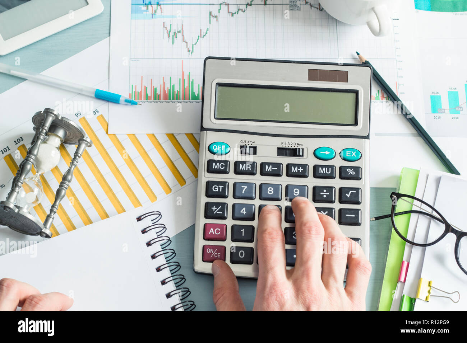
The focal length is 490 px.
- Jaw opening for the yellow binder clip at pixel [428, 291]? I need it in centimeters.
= 2
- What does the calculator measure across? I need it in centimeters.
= 18
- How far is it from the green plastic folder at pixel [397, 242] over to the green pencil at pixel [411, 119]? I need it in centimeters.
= 13
